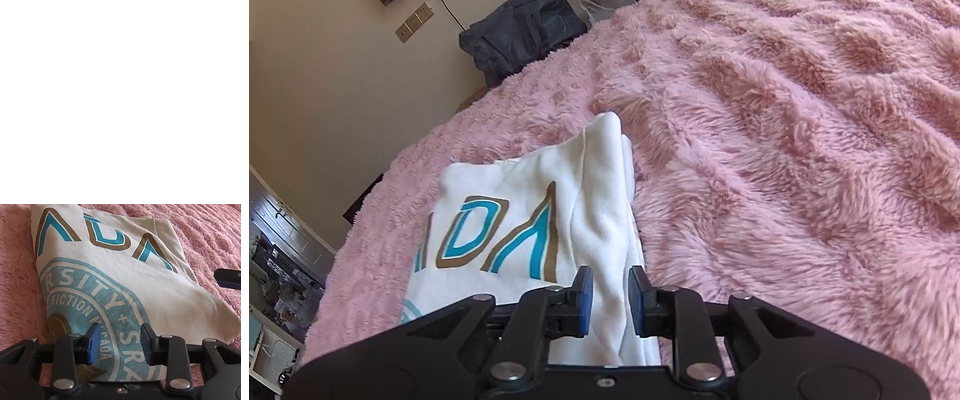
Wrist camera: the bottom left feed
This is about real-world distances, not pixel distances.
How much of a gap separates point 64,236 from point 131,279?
0.083 metres

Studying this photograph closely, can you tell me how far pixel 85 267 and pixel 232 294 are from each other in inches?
10.02

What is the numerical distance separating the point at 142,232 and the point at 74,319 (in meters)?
0.202

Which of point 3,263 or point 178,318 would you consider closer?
point 178,318

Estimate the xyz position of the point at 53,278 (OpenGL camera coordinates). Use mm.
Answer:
(-60, 21, -170)

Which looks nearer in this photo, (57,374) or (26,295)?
(57,374)

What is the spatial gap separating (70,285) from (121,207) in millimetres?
274

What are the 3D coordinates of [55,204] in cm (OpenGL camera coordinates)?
(-8.8, 12.9, -23.4)

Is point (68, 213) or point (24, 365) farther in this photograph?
point (68, 213)

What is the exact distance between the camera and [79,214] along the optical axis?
234 mm

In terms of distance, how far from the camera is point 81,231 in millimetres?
208

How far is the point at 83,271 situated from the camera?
0.173m

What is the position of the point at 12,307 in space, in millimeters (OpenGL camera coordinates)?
(-115, -9, -189)

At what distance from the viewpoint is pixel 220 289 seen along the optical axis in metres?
0.293

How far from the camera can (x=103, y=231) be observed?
0.226 metres

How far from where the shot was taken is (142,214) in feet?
1.275

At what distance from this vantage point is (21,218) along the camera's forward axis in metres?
0.276

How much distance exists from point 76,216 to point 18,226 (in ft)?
0.361

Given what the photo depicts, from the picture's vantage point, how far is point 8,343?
0.550 feet

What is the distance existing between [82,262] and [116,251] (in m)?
0.048

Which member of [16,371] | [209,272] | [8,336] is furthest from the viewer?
[209,272]

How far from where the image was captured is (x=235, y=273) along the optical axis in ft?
0.660

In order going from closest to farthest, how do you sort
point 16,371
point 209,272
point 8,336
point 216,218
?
1. point 16,371
2. point 8,336
3. point 209,272
4. point 216,218
